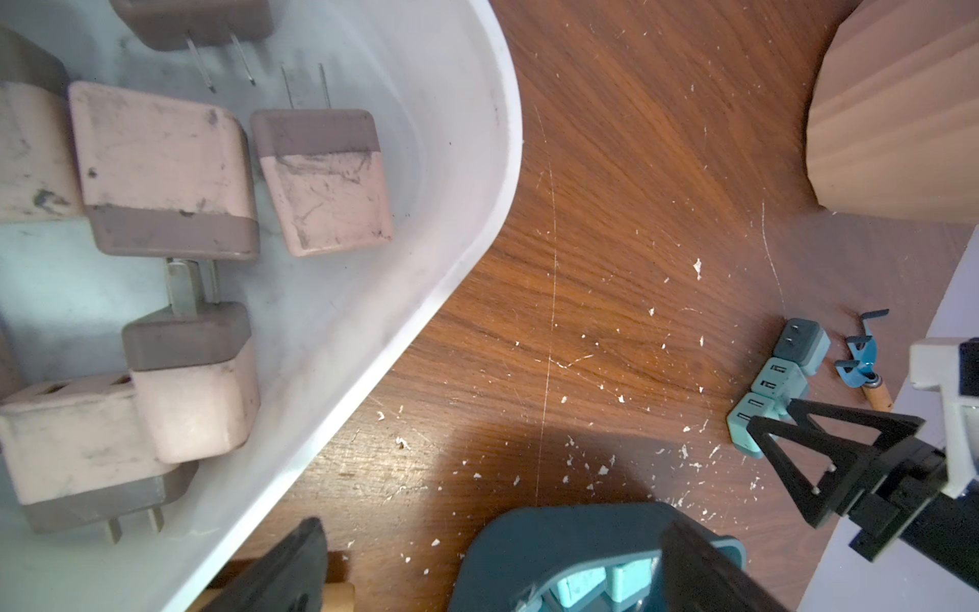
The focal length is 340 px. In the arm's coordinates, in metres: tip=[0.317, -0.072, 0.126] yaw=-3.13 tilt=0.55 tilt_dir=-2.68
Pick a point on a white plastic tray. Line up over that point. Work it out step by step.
White plastic tray: at (416, 62)
Where the gripper would land: (396, 380)
Error right in the image ≈ 0.012 m
Error up in the image ≈ 0.134 m
Image right, in the arm's axes = (cos(yaw), sin(yaw)) = (cos(-3.13), sin(-3.13)) = (-1.000, -0.012)
Image up, in the arm's axes = (-sin(yaw), cos(yaw)) = (0.012, -1.000)
Move = error right × image right + error up × image up = 0.012 × (-1.000, -0.012) + 0.134 × (0.012, -1.000) = (-0.010, -0.134) m
Target = tip + move = (0.317, -0.072) + (-0.010, -0.134) = (0.307, -0.206) m
Distance to move = √((-0.010)² + (-0.134)²) = 0.134 m
Lined up already (within 0.02 m)? 0.134 ≥ 0.02, so no
